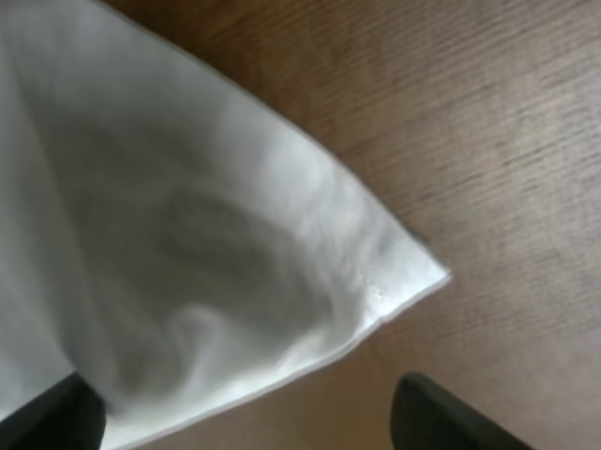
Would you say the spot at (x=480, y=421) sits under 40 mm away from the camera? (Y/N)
N
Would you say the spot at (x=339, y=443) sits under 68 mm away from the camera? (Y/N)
N
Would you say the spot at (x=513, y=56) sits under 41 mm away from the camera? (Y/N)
N
